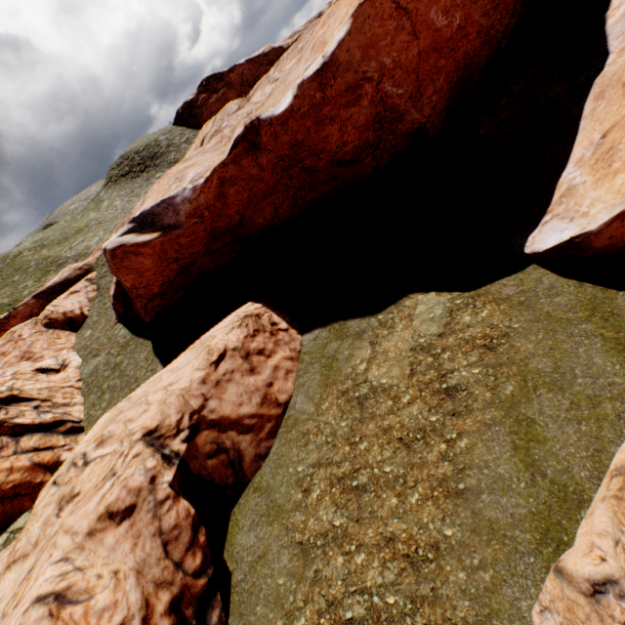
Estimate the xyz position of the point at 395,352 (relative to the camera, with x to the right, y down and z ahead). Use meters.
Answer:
(3.19, 1.53, 12.09)

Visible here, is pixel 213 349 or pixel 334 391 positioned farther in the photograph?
pixel 213 349

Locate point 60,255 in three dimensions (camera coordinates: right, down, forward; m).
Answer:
(-32.74, -7.41, 40.53)

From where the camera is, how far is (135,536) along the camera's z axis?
889 cm

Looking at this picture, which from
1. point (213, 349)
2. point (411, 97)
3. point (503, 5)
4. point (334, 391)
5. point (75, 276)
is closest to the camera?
point (334, 391)

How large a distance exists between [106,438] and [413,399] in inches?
457

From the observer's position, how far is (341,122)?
52.7 feet

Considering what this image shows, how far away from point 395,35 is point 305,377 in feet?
54.2

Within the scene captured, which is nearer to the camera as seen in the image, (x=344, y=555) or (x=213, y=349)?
(x=344, y=555)

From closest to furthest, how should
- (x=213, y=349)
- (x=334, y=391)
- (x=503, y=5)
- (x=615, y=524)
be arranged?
(x=615, y=524) < (x=334, y=391) < (x=213, y=349) < (x=503, y=5)

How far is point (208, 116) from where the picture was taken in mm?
54406

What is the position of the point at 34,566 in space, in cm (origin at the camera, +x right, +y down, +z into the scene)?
(-810, 742, 911)

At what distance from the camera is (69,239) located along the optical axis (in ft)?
144

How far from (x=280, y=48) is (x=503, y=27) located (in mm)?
46495

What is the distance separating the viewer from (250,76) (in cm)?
5212

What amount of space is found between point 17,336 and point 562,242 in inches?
1391

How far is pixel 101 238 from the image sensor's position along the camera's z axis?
37781 mm

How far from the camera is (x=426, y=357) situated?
37.3 feet

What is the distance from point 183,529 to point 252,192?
1619 cm

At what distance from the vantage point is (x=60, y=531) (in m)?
9.40

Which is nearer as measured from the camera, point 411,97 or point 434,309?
point 434,309

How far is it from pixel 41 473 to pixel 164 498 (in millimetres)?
10517

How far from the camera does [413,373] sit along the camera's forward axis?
36.8 feet
